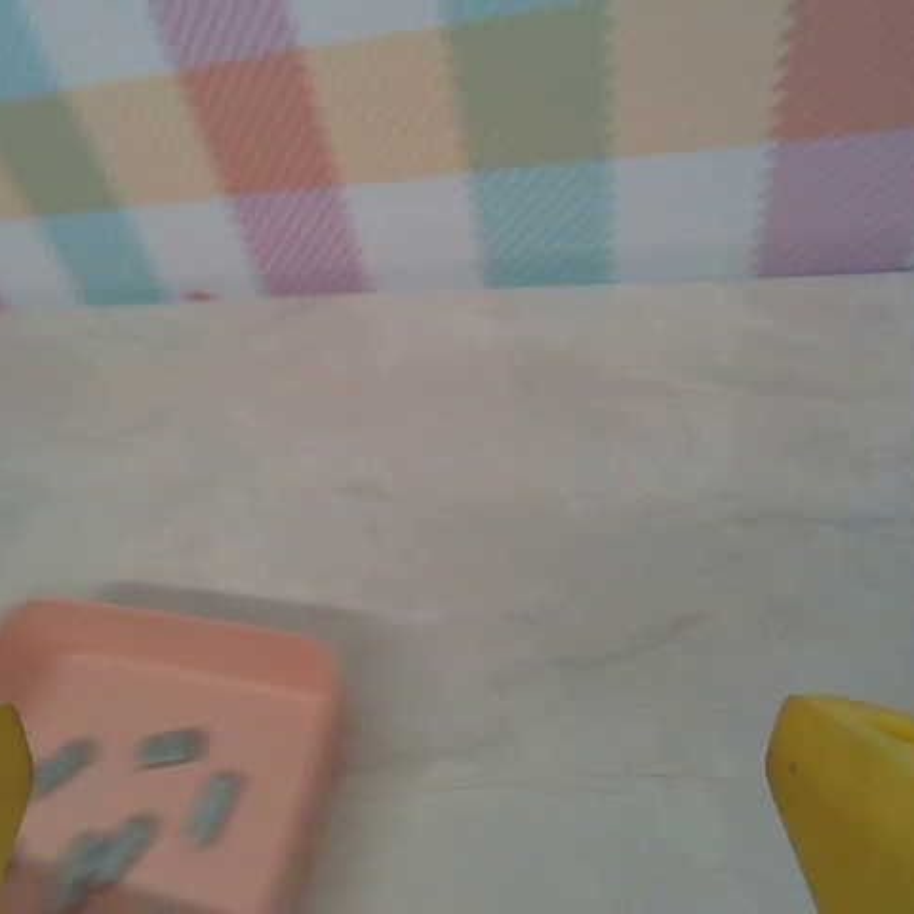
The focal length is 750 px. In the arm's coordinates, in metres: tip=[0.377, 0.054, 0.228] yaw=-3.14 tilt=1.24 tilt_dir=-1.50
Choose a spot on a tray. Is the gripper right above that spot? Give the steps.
Tray: at (111, 676)
Going straight down, the gripper lands: below the image
Gap right in the image ≈ -0.188 m
Gap up in the image ≈ 0.142 m
Image right, in the arm's axes = (cos(yaw), sin(yaw)) = (cos(-3.14), sin(-3.14)) = (-1.000, -0.002)
Image up, in the arm's axes = (-sin(yaw), cos(yaw)) = (0.002, -1.000)
Move = gap right × image right + gap up × image up = -0.188 × (-1.000, -0.002) + 0.142 × (0.002, -1.000) = (0.188, -0.142) m
Goal = tip + move = (0.377, 0.054) + (0.188, -0.142) = (0.565, -0.088) m
Length of the move = √(0.188² + (-0.142)²) = 0.236 m
Lined up (within 0.02 m)? 0.236 ≥ 0.02, so no
